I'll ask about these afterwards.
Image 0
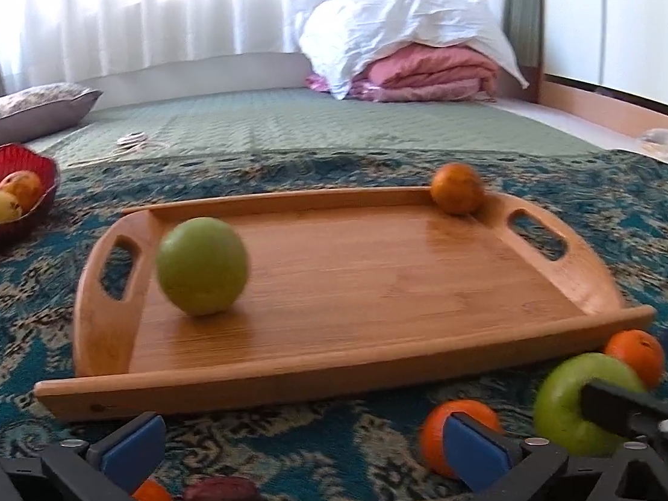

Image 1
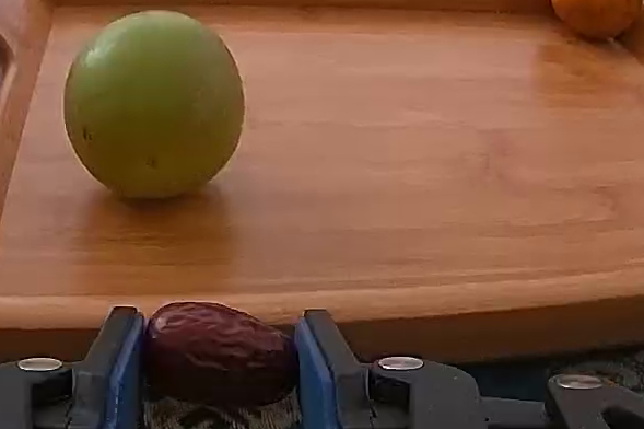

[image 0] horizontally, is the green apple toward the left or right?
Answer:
left
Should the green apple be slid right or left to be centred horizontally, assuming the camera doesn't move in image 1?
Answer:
right
